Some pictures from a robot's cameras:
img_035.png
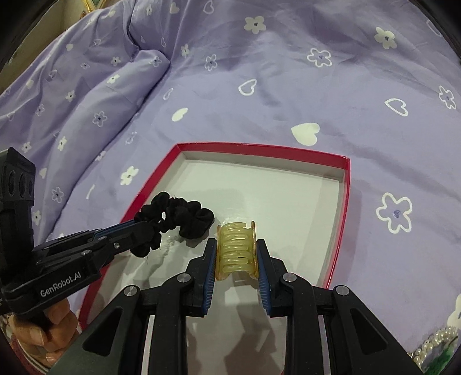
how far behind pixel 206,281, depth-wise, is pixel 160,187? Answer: Pixel 160,187 is farther by 5.7 inches.
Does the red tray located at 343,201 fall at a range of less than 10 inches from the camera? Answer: yep
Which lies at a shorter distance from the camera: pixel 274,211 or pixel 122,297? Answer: Should be pixel 122,297.
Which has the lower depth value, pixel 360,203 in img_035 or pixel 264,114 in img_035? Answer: The nearer one is pixel 360,203 in img_035.
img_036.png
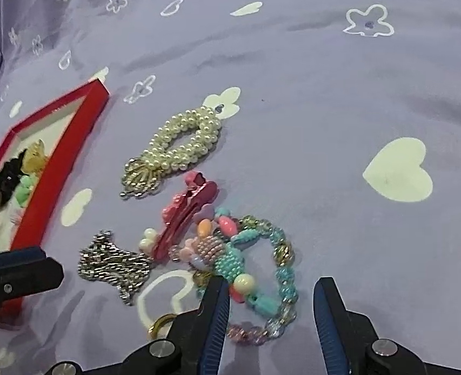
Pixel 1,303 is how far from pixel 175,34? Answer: About 13.5 inches apart.
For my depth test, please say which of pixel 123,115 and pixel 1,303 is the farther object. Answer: Pixel 123,115 is deeper.
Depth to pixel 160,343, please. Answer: Estimated at 3.2 inches.
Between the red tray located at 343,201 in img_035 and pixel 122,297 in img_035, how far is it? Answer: Approximately 6.1 inches.
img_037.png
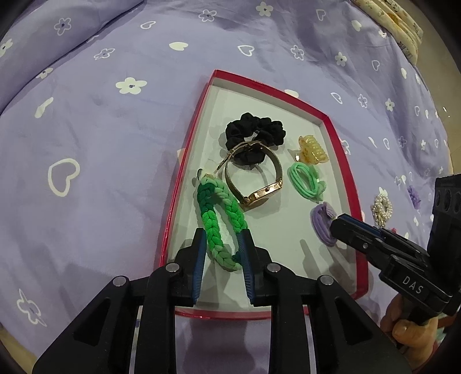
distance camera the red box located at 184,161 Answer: Approximately 5.5 inches.
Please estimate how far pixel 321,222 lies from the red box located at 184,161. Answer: They're about 6.1 inches apart.
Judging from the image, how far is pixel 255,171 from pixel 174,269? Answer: About 5.4 inches, straight-line.
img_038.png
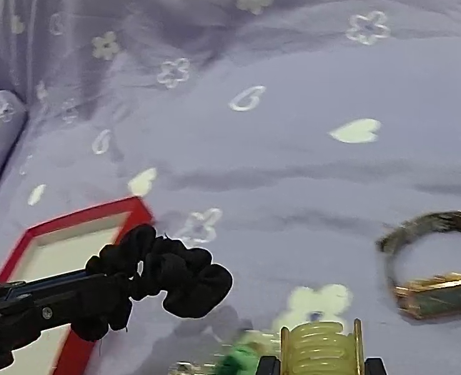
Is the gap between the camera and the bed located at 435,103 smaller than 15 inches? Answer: yep
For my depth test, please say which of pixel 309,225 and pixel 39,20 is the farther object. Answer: Probably pixel 39,20.
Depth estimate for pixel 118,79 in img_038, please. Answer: I'd say 20.8 inches.
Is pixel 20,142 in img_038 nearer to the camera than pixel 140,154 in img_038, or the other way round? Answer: Pixel 140,154 in img_038 is closer.
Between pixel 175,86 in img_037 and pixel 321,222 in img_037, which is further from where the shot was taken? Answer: Pixel 175,86 in img_037 is further away.
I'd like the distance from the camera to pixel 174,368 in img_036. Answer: Maybe 3.0 inches.
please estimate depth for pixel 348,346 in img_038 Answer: I'd say 4.1 inches.
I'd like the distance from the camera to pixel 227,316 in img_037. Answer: Roughly 3.9 inches from the viewpoint.
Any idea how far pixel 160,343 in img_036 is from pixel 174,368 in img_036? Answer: Around 0.3 inches.
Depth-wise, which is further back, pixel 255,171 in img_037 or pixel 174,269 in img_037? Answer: My answer is pixel 255,171 in img_037.
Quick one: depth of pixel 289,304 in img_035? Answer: Roughly 2.4 inches.
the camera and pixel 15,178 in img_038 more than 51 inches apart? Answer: nope
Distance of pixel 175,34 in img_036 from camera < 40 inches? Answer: yep
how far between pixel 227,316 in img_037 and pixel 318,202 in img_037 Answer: Approximately 6.4 inches.
